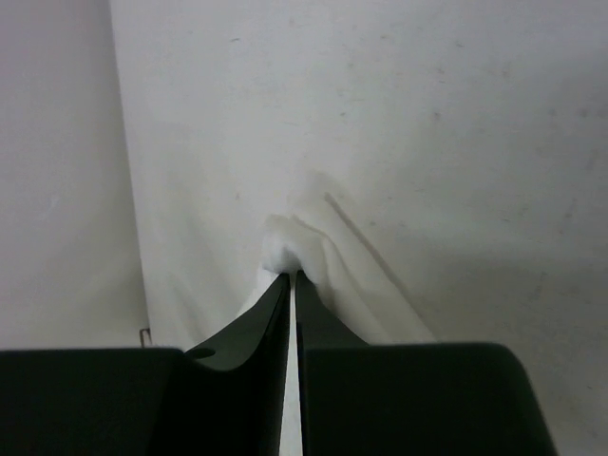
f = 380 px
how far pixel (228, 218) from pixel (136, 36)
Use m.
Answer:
0.273 meters
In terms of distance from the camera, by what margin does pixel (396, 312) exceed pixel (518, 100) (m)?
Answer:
0.041 meters
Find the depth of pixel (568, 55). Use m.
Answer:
0.074 meters
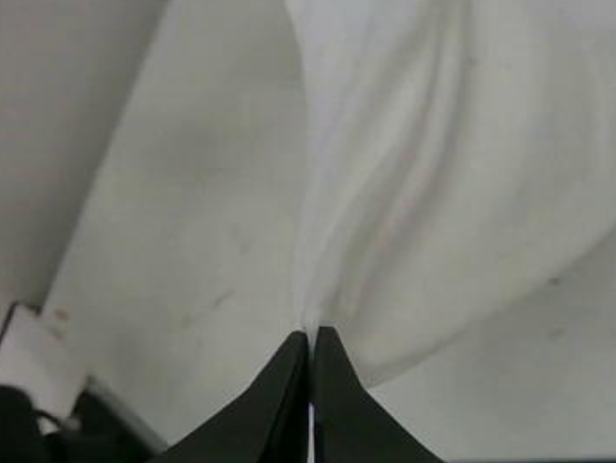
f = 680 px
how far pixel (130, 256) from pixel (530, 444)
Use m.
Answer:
0.434 meters
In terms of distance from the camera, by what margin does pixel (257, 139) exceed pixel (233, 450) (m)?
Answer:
0.483 meters
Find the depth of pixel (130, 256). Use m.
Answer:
0.651 meters
